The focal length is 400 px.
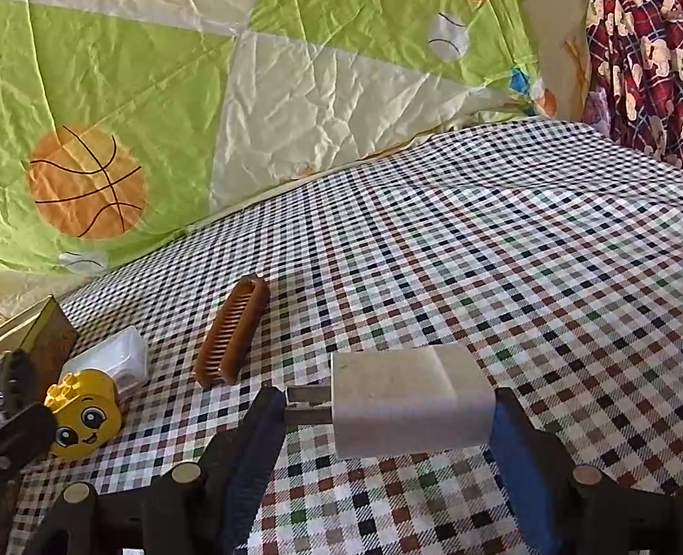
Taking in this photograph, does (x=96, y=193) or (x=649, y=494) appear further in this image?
(x=96, y=193)

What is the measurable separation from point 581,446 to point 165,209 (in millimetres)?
473

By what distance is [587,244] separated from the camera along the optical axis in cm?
22.7

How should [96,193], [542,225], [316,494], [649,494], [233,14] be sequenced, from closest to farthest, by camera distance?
[649,494], [316,494], [542,225], [233,14], [96,193]

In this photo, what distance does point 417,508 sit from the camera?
5.01 inches

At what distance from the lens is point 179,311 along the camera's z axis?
32.7 centimetres

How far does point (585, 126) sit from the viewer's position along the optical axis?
1.311ft

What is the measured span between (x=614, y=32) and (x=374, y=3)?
405 mm

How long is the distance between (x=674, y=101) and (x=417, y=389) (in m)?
0.700

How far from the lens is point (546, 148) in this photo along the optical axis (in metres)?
0.389

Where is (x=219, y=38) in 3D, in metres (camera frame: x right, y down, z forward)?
(-0.145, -0.270, 0.380)

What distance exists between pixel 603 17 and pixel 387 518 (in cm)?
72.7

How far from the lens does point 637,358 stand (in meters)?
0.143

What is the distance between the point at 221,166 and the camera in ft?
1.466

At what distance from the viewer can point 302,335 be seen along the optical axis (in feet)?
0.802

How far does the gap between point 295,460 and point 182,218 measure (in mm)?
382

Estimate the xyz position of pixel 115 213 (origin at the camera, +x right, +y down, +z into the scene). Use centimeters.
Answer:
(-27.8, -7.9, 42.9)

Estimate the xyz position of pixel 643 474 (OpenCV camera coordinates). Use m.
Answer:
(0.107, 0.072, 0.101)

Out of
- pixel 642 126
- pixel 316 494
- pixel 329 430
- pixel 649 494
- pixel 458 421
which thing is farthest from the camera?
pixel 642 126

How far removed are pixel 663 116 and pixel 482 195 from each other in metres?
0.441

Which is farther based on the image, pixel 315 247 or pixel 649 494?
pixel 315 247

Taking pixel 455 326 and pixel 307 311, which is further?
pixel 307 311

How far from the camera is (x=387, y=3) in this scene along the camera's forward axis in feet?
1.323
